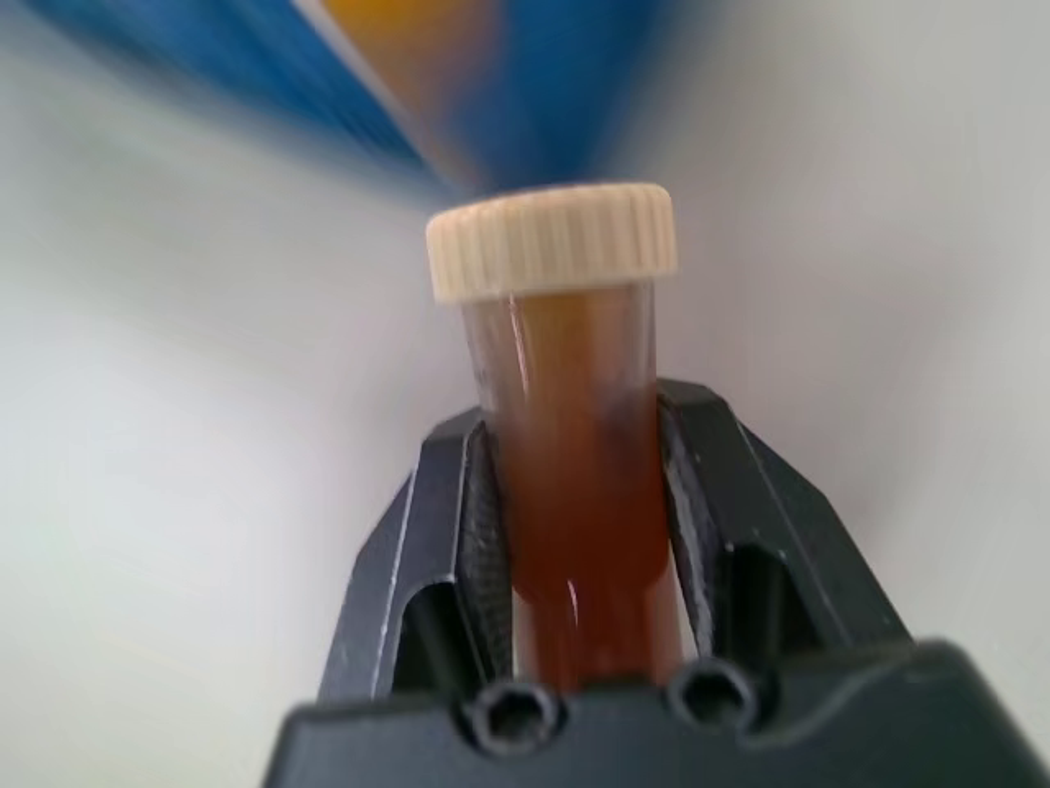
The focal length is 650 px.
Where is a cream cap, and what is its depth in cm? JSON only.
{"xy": [607, 233], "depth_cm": 7.5}
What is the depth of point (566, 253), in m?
0.07
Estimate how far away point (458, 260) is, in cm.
7.9
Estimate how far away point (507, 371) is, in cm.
8.1
